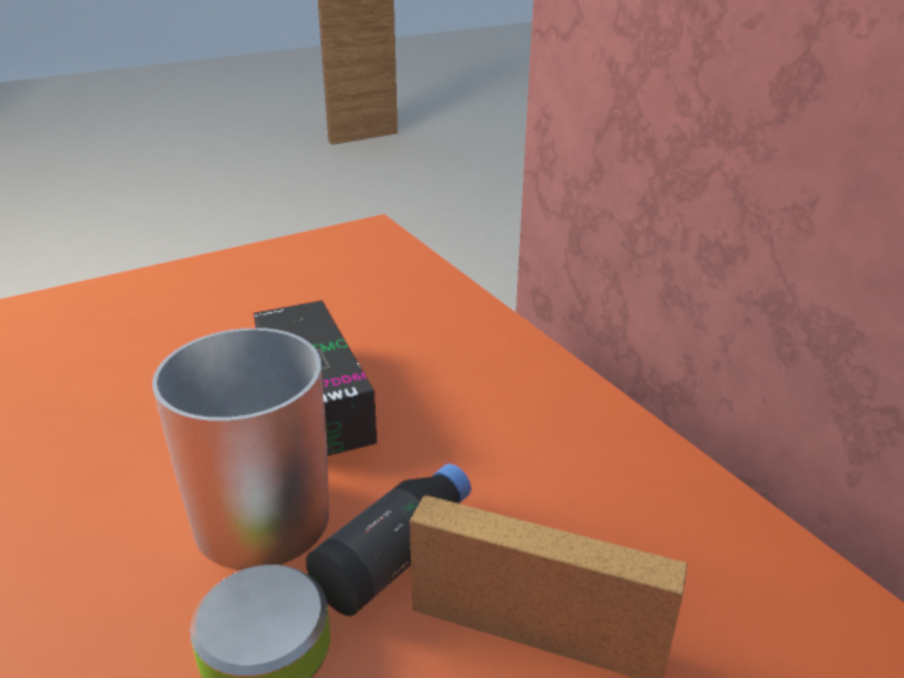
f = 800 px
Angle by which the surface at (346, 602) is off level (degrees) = 90°
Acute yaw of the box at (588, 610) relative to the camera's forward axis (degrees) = 70°
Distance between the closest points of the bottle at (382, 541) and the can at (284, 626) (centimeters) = 0.7 centimeters
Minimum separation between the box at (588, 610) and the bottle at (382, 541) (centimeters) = 0.8 centimeters
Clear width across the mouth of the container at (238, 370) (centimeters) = 10.7 centimeters
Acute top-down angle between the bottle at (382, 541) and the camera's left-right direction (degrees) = 51°
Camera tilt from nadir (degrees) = 58°
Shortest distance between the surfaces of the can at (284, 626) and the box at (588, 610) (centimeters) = 5.7 centimeters
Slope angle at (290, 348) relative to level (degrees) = 90°
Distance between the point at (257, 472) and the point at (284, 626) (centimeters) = 9.9 centimeters
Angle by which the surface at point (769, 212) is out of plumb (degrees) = 0°
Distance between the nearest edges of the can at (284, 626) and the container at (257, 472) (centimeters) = 2.4 centimeters
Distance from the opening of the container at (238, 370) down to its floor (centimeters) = 13.7 centimeters
